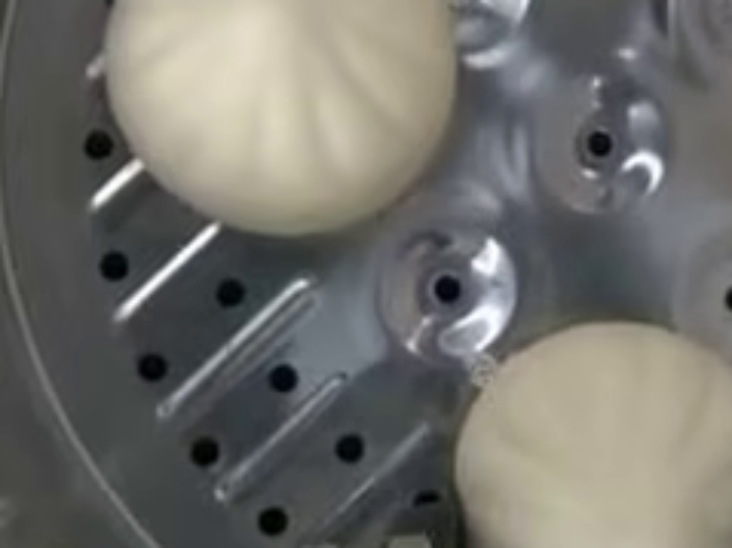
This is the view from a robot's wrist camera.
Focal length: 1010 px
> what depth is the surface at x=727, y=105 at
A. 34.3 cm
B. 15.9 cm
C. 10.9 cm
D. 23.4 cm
D. 23.4 cm
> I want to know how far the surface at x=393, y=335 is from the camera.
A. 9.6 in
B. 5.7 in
A. 9.6 in
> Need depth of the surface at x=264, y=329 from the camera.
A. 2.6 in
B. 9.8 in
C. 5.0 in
B. 9.8 in
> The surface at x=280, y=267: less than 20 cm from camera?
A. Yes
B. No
B. No
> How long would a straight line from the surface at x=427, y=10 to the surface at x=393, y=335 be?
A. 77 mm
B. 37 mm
A. 77 mm
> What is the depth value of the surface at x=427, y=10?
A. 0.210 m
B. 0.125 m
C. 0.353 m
A. 0.210 m
